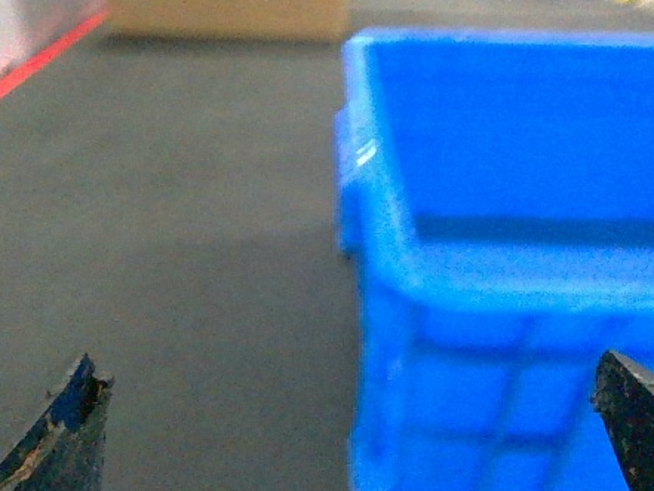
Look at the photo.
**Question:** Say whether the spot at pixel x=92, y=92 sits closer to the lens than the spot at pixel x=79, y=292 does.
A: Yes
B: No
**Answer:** B

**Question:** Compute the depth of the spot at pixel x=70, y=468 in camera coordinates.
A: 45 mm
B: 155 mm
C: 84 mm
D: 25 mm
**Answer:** C

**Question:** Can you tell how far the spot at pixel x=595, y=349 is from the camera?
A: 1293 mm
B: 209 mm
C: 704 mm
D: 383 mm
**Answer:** B

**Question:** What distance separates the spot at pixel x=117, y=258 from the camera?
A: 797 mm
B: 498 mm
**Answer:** B

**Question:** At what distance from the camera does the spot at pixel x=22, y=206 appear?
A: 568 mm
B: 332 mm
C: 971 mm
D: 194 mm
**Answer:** A

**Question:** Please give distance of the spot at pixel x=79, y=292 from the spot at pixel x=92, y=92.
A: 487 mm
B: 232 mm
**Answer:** A

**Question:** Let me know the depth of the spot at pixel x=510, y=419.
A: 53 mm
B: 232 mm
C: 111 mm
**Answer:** B

